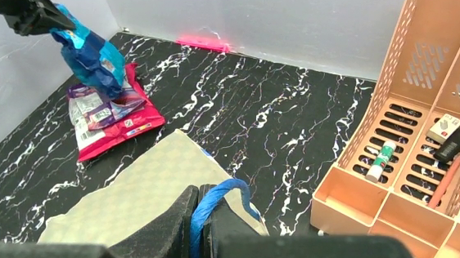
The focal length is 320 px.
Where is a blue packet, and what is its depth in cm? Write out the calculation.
Location: (96, 61)
Edge pixels: (72, 68), (98, 36)
Apparent size = √((98 - 72)² + (68 - 36)²) = 41 px
True size ≈ 8.2 cm
Depth = focal length · true size / apparent size = 320 · 8.2 / 41 = 64.0 cm
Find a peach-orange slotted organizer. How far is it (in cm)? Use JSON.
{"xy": [428, 79], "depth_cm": 55.4}
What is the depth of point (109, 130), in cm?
66.6
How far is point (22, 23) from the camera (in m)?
0.521
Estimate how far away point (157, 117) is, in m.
0.683
